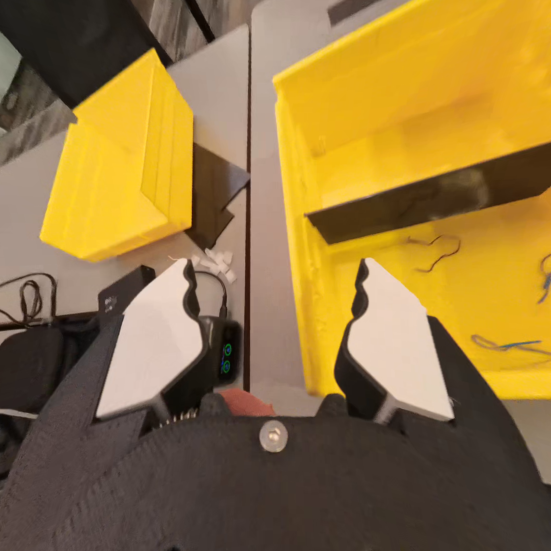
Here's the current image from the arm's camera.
The smaller yellow bin seen at 119,178 and the spot at pixel 9,155 are 421 cm apart.
The picture puts the smaller yellow bin seen at 119,178 at a depth of 48 cm.
The distance from the camera to the grey tabletop seen at 268,149 is 35 cm.
The z-distance from the camera to the lit screen seen at 228,358 is 26 cm.
